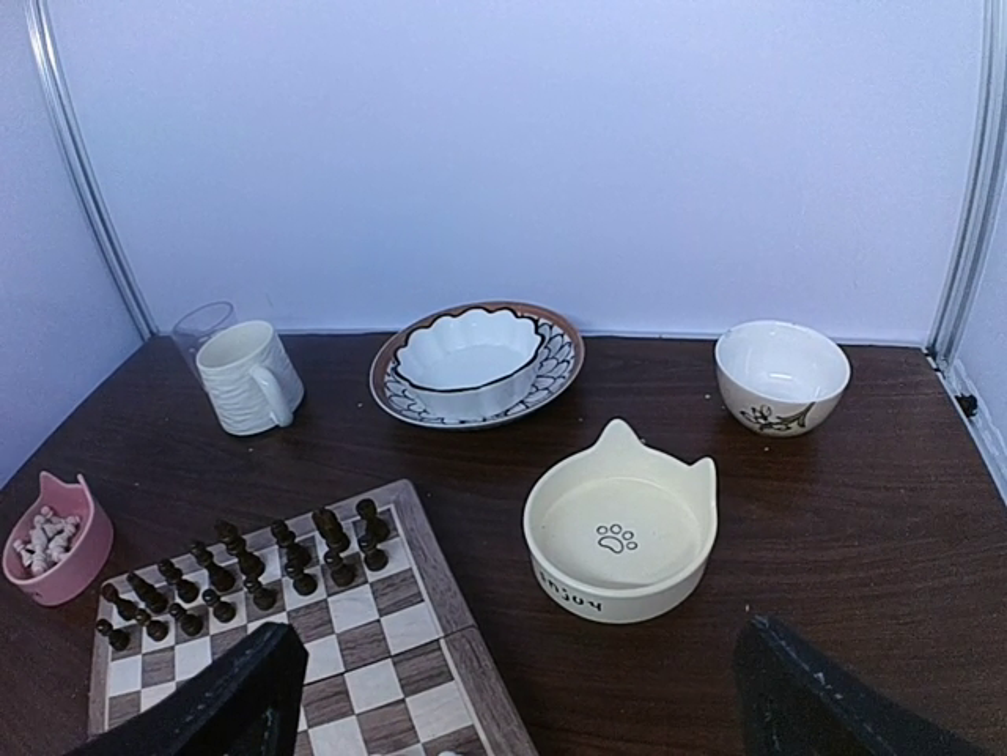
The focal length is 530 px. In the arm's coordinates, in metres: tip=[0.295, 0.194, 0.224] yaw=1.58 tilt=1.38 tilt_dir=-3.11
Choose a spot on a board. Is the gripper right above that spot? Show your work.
Board: at (403, 681)
Going straight down, the gripper lands: below the picture
Gap right in the picture ≈ -0.093 m
Gap up in the picture ≈ 0.076 m
Picture right, in the arm's axes = (cos(yaw), sin(yaw)) = (cos(1.58), sin(1.58)) = (-0.009, 1.000)
Picture up, in the arm's axes = (-sin(yaw), cos(yaw)) = (-1.000, -0.009)
Move = gap right × picture right + gap up × picture up = -0.093 × (-0.009, 1.000) + 0.076 × (-1.000, -0.009) = (-0.075, -0.094) m
New position = tip + move = (0.295, 0.194) + (-0.075, -0.094) = (0.220, 0.100) m
Length of the move = √((-0.075)² + (-0.094)²) = 0.120 m
Lined up (within 0.02 m)? 0.120 ≥ 0.02, so no
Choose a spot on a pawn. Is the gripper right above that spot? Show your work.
Pawn: at (117, 637)
Going straight down, the gripper lands: below the picture
Gap right in the picture ≈ -0.315 m
Gap up in the picture ≈ 0.079 m
Picture right, in the arm's axes = (cos(yaw), sin(yaw)) = (cos(1.58), sin(1.58)) = (-0.009, 1.000)
Picture up, in the arm's axes = (-sin(yaw), cos(yaw)) = (-1.000, -0.009)
Move = gap right × picture right + gap up × picture up = -0.315 × (-0.009, 1.000) + 0.079 × (-1.000, -0.009) = (-0.076, -0.316) m
New position = tip + move = (0.295, 0.194) + (-0.076, -0.316) = (0.219, -0.122) m
Length of the move = √((-0.076)² + (-0.316)²) = 0.325 m
Lined up (within 0.02 m)? 0.325 ≥ 0.02, so no
